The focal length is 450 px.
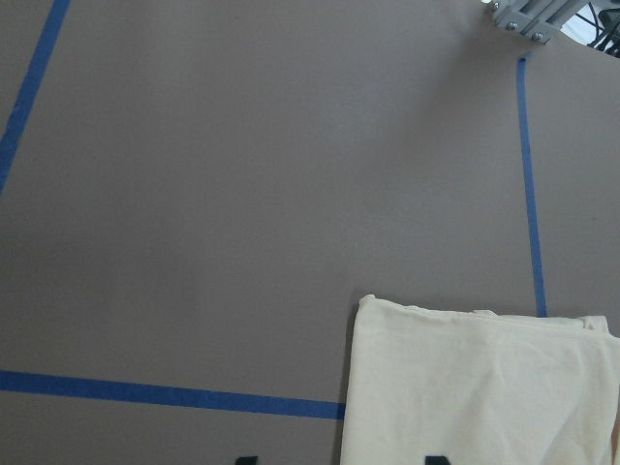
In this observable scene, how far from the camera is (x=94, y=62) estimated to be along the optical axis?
1.007 ft

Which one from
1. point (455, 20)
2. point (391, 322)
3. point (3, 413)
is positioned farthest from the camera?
point (455, 20)

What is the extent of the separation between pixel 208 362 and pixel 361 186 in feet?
0.557

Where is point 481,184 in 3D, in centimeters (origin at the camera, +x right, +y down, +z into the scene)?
(14.7, -4.3, 38.6)

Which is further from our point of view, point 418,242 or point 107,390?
point 418,242

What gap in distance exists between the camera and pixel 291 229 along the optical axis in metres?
0.317

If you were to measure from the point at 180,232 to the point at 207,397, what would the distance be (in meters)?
0.103

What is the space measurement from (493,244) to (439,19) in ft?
0.741

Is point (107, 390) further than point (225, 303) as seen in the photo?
No

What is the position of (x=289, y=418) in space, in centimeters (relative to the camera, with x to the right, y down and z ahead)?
(-1.3, 11.3, 27.7)

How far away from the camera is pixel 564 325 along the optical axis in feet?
1.181

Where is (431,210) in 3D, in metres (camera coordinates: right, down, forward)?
(0.097, -0.020, 0.361)

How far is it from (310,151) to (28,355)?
22.2cm

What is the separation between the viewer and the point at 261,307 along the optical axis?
0.960ft

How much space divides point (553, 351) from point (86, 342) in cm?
33.1

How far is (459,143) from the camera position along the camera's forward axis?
39.3 cm

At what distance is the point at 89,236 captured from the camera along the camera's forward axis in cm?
27.2

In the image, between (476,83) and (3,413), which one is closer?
(3,413)

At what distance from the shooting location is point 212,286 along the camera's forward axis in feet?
0.942

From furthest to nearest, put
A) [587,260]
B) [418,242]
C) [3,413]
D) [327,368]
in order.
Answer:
[587,260], [418,242], [327,368], [3,413]

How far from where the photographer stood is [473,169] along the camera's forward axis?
389mm

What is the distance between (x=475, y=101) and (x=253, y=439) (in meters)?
0.341

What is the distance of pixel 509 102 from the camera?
42.9cm
